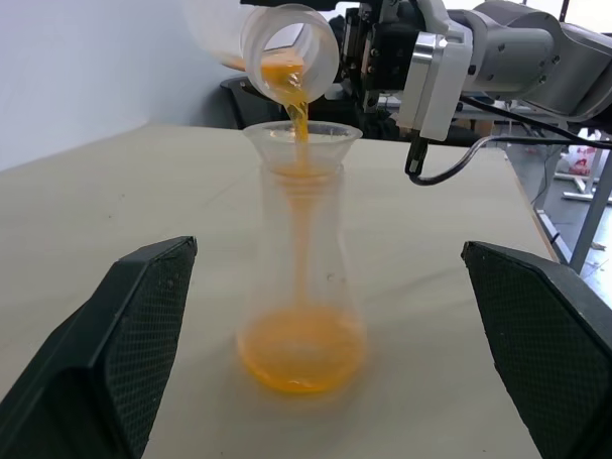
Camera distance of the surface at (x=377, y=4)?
Roughly 8 inches.
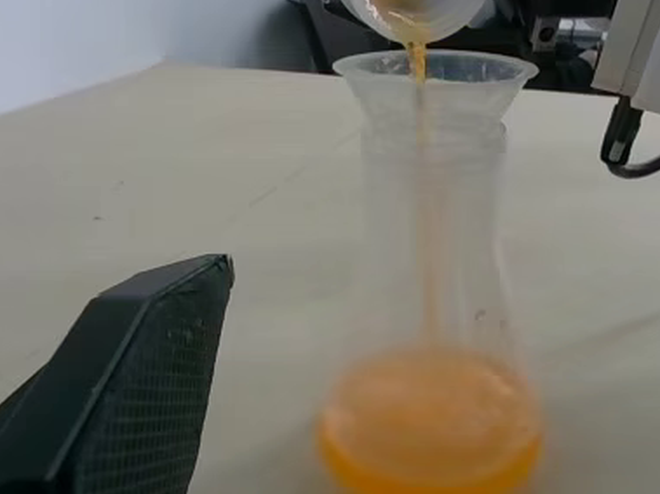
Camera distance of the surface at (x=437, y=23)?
Roughly 8 inches.
